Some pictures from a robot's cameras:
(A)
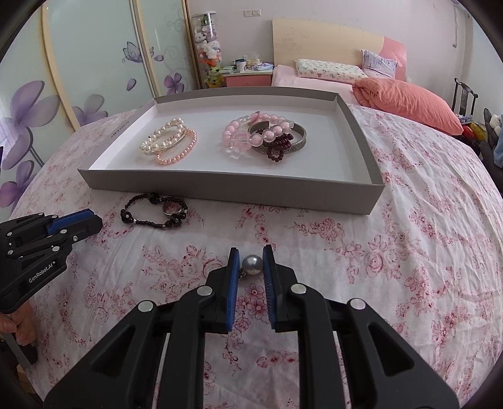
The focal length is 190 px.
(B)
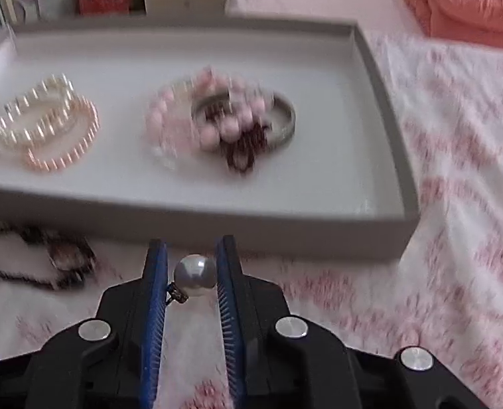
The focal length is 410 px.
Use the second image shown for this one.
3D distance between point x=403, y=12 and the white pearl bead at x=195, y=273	128.2cm
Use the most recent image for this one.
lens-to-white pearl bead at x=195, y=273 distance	12.1cm
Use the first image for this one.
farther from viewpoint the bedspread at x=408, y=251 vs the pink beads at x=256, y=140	the pink beads
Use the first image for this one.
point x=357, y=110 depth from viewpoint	27.2cm
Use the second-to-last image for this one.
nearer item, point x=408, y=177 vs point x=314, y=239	point x=314, y=239
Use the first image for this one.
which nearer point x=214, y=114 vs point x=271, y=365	point x=271, y=365
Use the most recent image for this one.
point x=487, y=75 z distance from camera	32.6cm
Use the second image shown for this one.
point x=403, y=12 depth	112.9cm
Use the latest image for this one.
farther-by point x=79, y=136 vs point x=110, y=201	7.9cm
